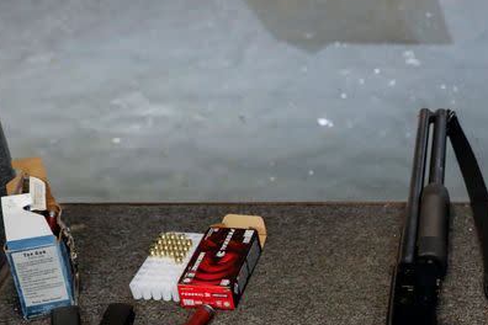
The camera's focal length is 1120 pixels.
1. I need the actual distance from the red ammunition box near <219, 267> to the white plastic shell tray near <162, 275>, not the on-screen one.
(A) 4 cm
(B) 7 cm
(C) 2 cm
(B) 7 cm
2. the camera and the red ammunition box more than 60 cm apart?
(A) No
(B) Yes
(B) Yes
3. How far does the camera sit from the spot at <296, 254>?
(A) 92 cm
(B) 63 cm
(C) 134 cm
(C) 134 cm
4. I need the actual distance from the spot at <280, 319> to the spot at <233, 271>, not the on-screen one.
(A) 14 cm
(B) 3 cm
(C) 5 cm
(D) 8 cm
(D) 8 cm
